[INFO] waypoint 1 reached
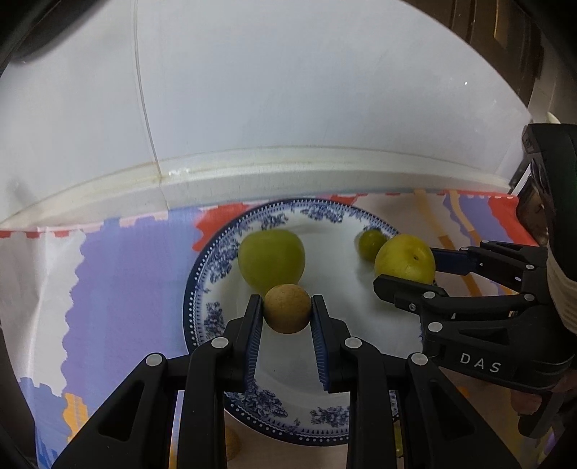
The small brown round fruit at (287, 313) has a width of 2.4 centimetres.
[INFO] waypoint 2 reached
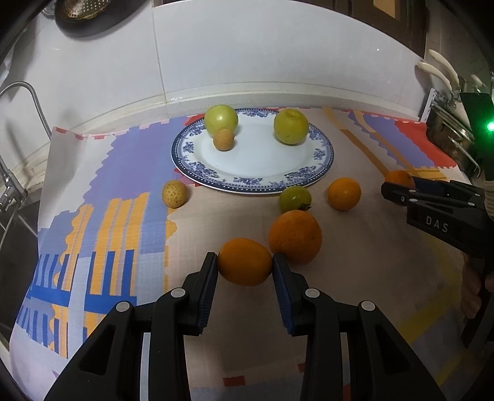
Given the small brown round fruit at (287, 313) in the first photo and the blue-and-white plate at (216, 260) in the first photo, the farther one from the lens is the blue-and-white plate.
